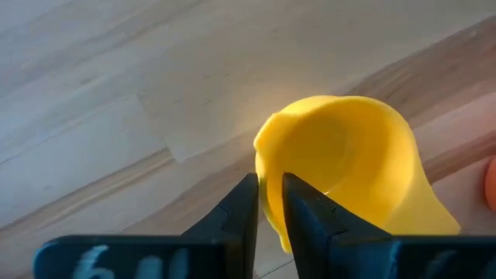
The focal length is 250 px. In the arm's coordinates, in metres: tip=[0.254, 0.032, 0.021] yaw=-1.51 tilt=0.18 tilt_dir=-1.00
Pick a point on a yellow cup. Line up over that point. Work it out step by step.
Yellow cup: at (336, 139)
Spot straight below the gripper: (272, 185)
Gap right in the image ≈ 0.039 m
Gap up in the image ≈ 0.014 m
Image right, in the arm's axes = (cos(yaw), sin(yaw)) = (cos(-1.51), sin(-1.51)) = (0.061, -0.998)
Image up, in the arm's axes = (-sin(yaw), cos(yaw)) = (0.998, 0.061)
Move = gap right × image right + gap up × image up = 0.039 × (0.061, -0.998) + 0.014 × (0.998, 0.061) = (0.016, -0.038) m
Target = tip + move = (0.254, 0.032) + (0.016, -0.038) = (0.270, -0.006) m
Distance to move = √(0.016² + (-0.038)²) = 0.041 m
Lined up before the move (within 0.02 m)? 0.041 ≥ 0.02, so no
